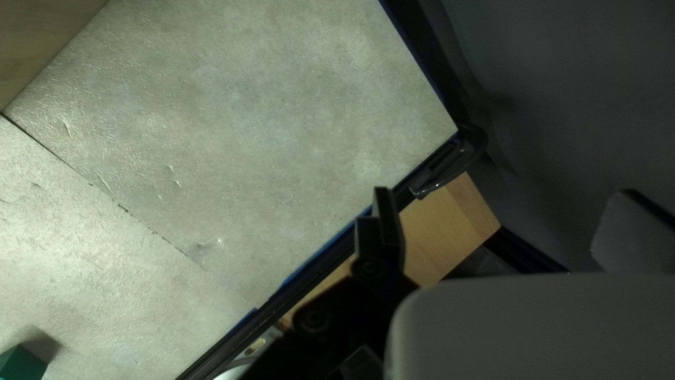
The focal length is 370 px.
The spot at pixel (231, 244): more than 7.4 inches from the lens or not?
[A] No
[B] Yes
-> [B]
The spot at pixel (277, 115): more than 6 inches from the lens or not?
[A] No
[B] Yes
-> [B]
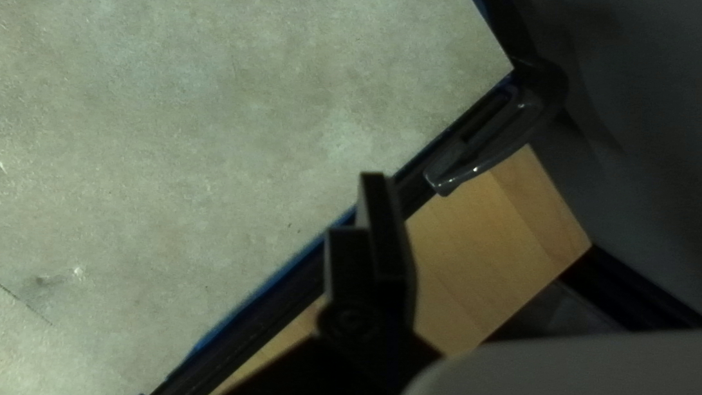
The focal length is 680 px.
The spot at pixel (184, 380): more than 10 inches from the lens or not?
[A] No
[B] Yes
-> [B]
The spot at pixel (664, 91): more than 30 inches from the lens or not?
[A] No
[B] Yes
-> [A]
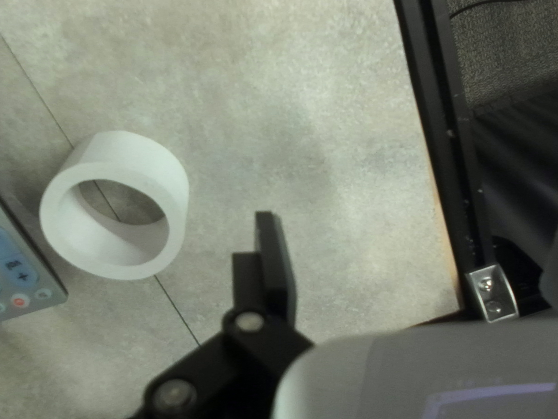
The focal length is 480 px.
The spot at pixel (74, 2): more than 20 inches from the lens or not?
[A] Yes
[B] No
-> [B]
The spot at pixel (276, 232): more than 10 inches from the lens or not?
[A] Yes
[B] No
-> [B]
